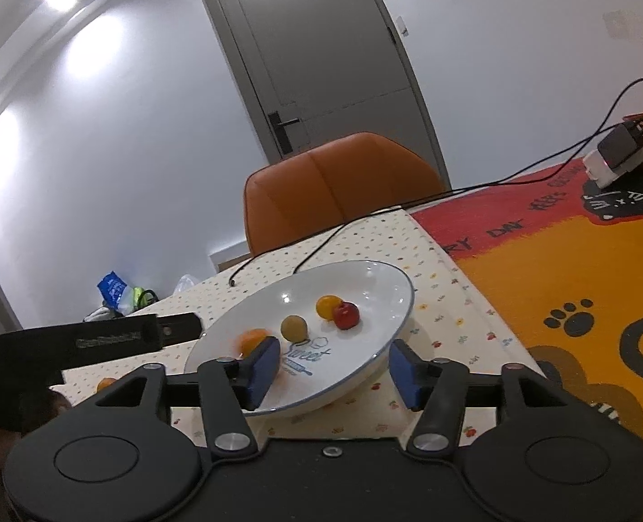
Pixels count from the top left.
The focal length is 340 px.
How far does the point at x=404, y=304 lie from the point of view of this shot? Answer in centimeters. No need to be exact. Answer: 25 centimeters
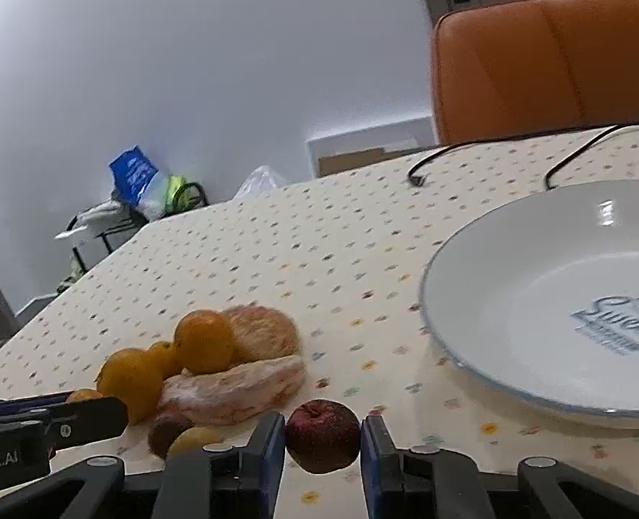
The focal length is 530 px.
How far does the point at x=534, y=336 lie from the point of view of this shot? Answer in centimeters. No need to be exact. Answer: 25 centimeters
